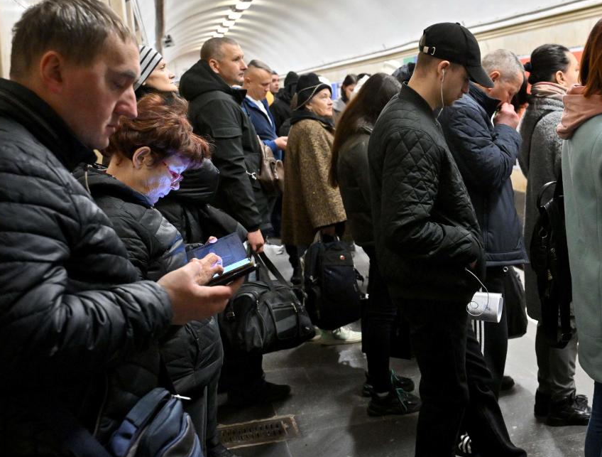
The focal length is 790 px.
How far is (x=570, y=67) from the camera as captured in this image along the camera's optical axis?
3.95m

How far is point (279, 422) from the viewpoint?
4449mm

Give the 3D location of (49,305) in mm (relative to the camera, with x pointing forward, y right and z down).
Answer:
(1314, -412, 128)

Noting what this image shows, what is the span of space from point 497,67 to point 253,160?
6.55 feet

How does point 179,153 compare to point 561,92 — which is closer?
point 179,153

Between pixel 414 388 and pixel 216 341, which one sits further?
pixel 414 388

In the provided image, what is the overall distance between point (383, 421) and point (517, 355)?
4.60 ft

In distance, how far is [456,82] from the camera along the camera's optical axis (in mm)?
2891

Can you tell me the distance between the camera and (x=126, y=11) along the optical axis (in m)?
9.44

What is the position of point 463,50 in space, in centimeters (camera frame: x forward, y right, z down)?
(283, 58, -64)

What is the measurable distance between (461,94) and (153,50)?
5.15 ft

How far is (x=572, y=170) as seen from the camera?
2529 millimetres

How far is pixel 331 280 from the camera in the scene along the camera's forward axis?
4.87 metres

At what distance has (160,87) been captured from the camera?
12.0 feet

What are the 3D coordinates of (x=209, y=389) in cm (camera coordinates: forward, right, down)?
(304, -35, 62)

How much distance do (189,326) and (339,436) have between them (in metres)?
1.80

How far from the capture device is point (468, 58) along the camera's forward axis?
2.84 metres

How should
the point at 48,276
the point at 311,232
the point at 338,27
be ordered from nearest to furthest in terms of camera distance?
the point at 48,276 < the point at 311,232 < the point at 338,27

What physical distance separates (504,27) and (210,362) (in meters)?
10.5

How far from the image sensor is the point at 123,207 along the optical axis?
2.29 m

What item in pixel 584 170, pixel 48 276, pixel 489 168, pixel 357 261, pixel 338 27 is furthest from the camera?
pixel 338 27

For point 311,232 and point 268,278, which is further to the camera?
point 311,232

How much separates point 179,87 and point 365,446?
101 inches
